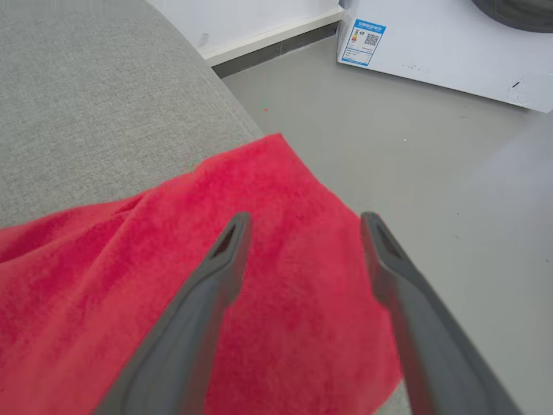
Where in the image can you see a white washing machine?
[454,58]

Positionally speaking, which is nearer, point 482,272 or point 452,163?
point 482,272

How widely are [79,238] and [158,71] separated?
0.439 feet

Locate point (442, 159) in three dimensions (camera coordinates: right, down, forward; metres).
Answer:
(0.358, -0.105, 0.572)

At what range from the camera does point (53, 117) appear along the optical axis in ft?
0.57

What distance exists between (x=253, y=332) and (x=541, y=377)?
57.1 cm

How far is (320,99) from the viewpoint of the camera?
63.6cm

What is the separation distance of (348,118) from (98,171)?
0.56 metres

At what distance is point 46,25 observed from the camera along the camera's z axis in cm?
20.9

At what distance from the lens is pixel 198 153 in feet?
0.59

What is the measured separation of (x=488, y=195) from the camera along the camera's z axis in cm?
54.3

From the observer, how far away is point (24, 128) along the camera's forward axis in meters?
0.17

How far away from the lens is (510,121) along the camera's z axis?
633mm

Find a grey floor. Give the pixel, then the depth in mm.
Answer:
(511, 230), 515 mm

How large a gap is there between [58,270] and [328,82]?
65.8 centimetres

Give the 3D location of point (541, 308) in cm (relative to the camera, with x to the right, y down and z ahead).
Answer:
(47.8, 18.3, 45.3)

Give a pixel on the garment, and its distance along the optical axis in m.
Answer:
[166,276], 0.134 m

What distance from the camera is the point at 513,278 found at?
0.47 meters

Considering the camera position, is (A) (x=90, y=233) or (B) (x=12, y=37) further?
(B) (x=12, y=37)

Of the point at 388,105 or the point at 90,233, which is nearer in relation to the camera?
the point at 90,233
